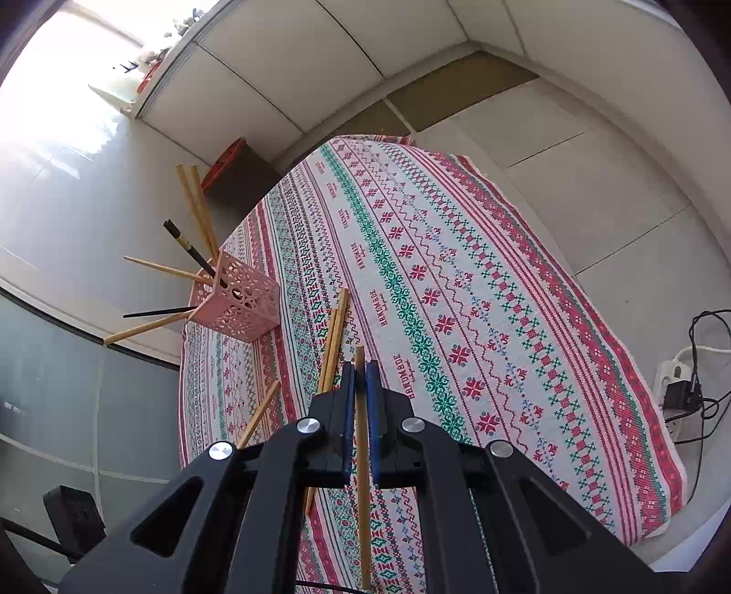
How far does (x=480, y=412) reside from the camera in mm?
180

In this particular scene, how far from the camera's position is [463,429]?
7.20 inches

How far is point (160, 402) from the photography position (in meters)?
0.460

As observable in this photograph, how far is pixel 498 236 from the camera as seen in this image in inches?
8.64

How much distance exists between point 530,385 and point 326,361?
0.187 meters

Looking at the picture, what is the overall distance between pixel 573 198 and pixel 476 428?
511 mm

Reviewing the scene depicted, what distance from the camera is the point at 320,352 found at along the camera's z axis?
0.292 metres

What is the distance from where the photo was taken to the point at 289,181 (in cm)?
46.2

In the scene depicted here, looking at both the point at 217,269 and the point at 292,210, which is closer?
the point at 217,269

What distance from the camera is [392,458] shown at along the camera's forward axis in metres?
0.069

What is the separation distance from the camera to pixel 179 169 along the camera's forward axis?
0.778ft

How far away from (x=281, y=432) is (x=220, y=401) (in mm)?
371

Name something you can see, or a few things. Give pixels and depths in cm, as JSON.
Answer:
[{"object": "holder", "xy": [242, 304], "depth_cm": 30.6}]

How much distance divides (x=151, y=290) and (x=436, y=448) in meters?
0.842

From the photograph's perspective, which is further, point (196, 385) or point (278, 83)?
point (278, 83)

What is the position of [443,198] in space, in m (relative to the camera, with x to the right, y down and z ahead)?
(0.085, -0.106, 0.268)

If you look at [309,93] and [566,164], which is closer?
[566,164]

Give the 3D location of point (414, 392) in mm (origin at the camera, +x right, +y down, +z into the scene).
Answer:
(43, 73, 217)
